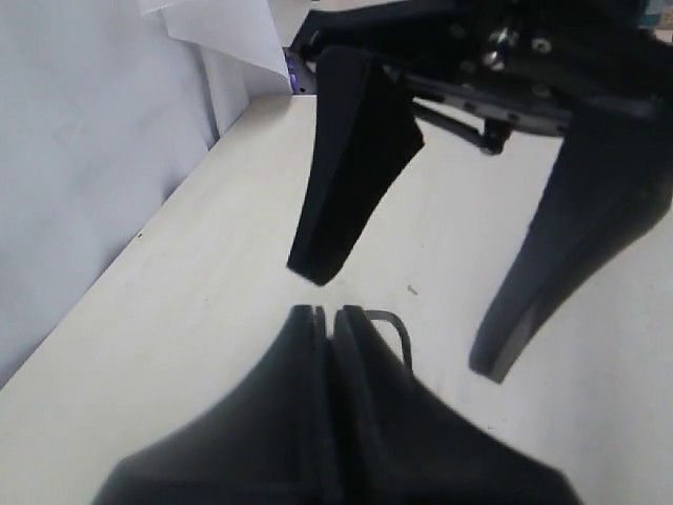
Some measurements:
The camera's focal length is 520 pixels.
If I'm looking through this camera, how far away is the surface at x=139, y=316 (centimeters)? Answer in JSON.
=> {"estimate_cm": 61.4}
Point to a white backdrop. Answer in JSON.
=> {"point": [84, 158]}
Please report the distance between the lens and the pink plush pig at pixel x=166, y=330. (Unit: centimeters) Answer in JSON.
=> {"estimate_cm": null}
